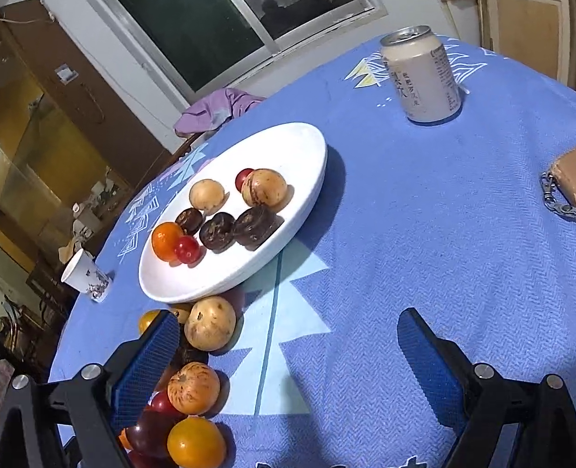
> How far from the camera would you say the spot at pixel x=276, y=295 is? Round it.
The depth is 22 centimeters.
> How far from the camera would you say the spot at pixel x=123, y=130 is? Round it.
The depth is 124 centimeters.
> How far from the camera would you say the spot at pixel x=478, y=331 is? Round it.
The depth is 12 centimeters.
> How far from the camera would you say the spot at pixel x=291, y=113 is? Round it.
The depth is 45 centimeters.
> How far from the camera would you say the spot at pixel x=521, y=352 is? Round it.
The depth is 9 centimeters.
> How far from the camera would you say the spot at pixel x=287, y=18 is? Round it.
The depth is 114 centimeters.
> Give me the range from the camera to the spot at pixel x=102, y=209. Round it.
The depth is 140 centimeters.
